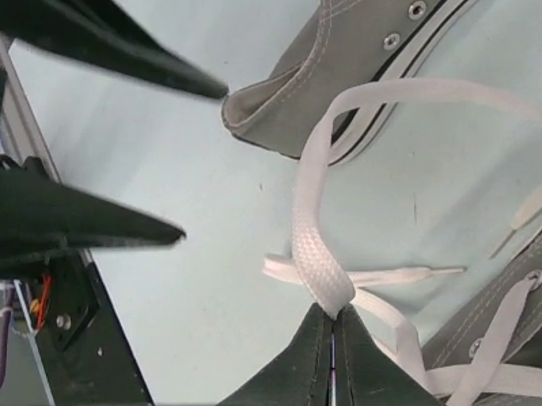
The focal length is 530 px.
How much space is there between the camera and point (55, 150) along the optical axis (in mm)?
581

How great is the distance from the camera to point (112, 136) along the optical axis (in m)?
0.501

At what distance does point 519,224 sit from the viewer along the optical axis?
235 millimetres

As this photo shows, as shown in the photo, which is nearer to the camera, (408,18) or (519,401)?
(519,401)

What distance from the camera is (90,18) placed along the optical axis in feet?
0.540

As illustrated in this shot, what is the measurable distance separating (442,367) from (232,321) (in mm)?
183

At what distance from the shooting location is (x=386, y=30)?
245mm

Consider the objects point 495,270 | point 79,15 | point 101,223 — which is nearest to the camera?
point 79,15

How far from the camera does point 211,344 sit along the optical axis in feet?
1.223

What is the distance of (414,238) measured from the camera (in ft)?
0.894

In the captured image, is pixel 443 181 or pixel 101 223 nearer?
pixel 101 223

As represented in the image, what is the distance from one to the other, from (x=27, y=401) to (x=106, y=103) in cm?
31.1

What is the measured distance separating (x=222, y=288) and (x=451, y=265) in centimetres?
17.2

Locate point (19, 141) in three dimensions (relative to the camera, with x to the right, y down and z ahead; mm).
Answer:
(-270, -64, 620)

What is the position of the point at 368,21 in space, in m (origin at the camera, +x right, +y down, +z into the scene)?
(0.044, -0.081, 0.242)

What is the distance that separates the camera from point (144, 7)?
0.488 metres

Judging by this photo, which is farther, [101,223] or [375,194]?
[375,194]

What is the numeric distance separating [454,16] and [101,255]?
0.359 metres

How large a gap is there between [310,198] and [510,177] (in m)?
0.154

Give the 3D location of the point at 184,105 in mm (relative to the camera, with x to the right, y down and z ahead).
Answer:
(-65, -74, 430)

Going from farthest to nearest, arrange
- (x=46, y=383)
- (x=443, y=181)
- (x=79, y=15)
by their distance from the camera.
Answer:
(x=46, y=383), (x=443, y=181), (x=79, y=15)

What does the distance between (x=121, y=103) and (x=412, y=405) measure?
0.463m

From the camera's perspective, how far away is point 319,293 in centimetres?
12.2
